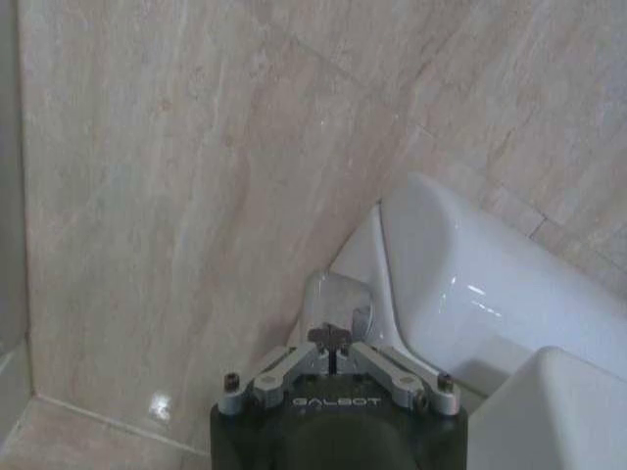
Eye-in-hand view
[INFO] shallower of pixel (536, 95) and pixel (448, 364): Pixel (448, 364)
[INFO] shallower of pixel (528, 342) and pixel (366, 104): Pixel (528, 342)
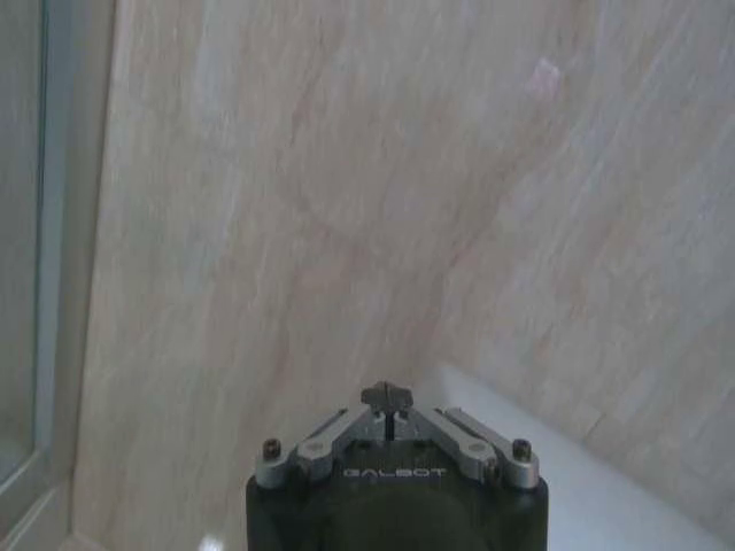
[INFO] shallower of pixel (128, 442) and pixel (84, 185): Pixel (84, 185)
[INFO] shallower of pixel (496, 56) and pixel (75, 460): Pixel (496, 56)
